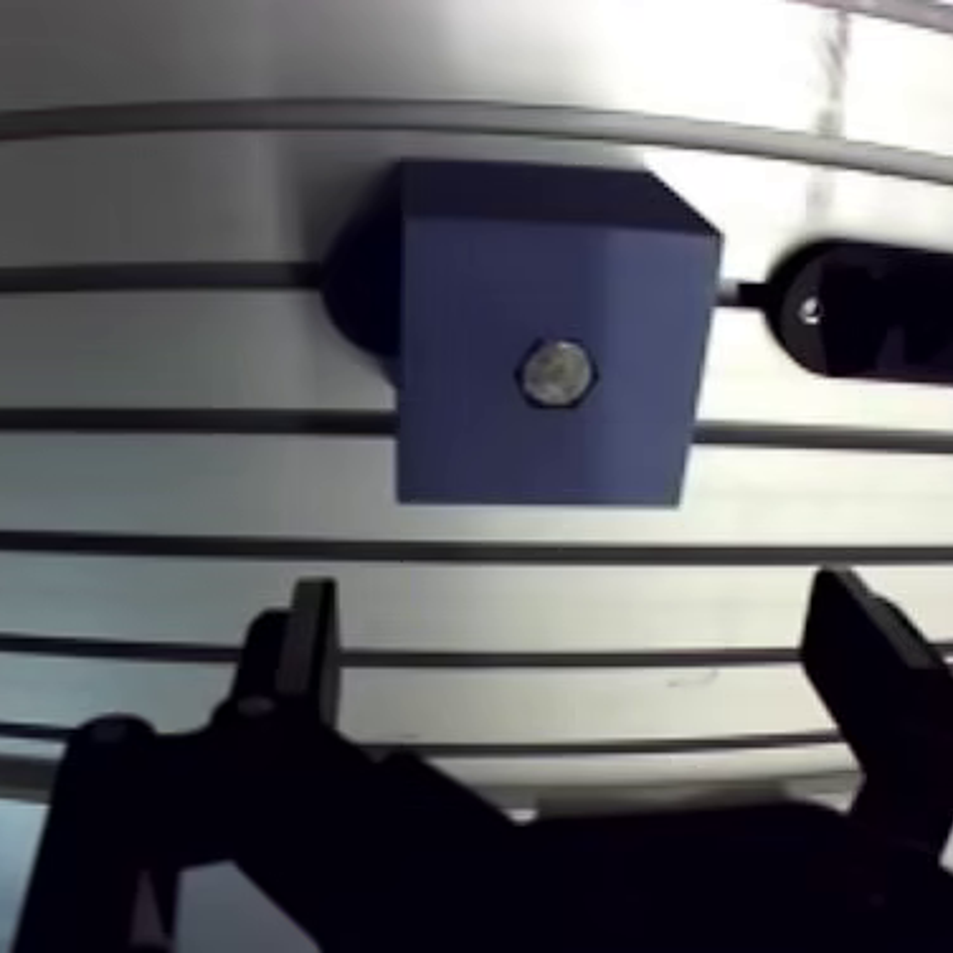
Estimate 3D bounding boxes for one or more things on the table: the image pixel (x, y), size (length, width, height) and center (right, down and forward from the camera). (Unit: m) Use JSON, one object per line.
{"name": "blue box", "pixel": [541, 330], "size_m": [0.093, 0.075, 0.071], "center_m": [0.006, -0.044, 0.259]}

